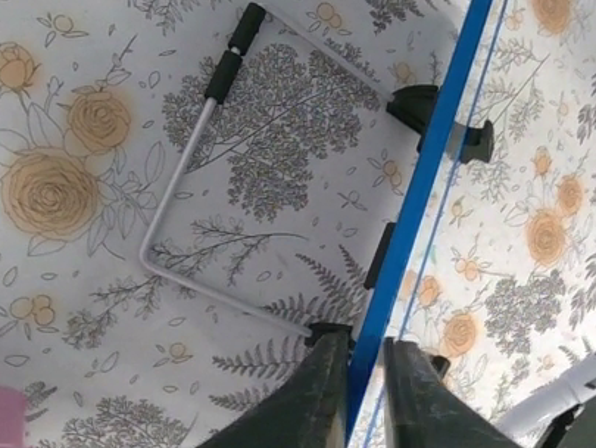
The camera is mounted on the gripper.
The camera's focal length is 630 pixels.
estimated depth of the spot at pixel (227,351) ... 13 in
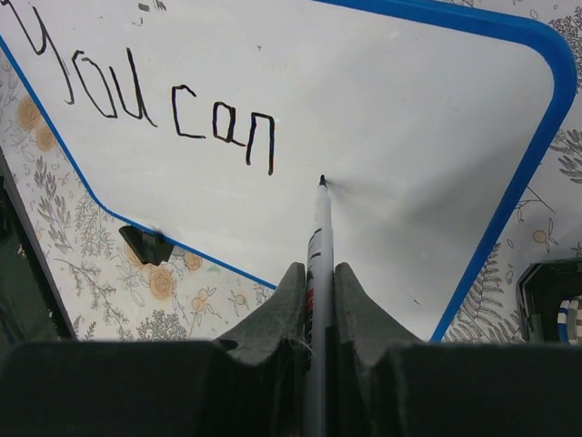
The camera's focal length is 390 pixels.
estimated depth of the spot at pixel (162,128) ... 9 in
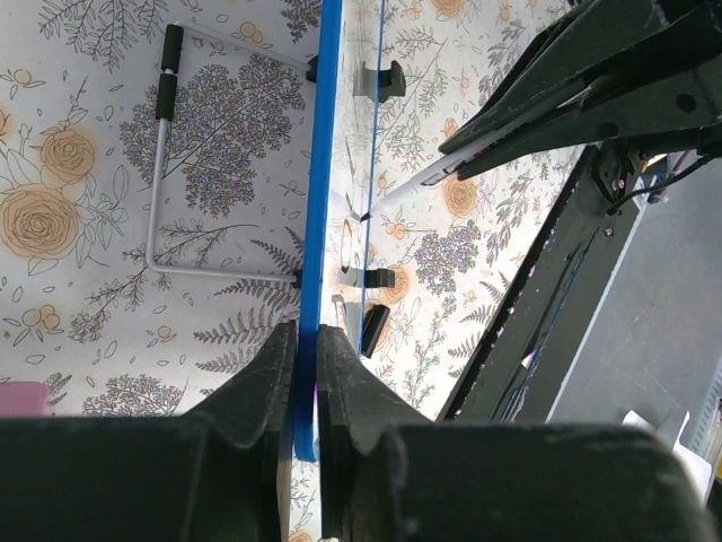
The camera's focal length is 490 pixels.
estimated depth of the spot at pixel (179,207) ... 11 in
